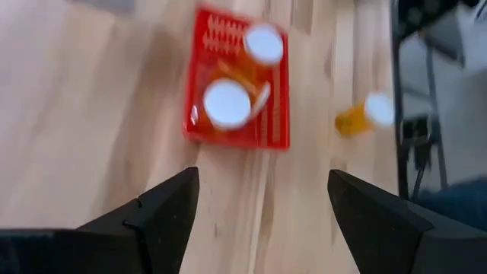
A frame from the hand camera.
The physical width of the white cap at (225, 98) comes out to 4.5 cm.
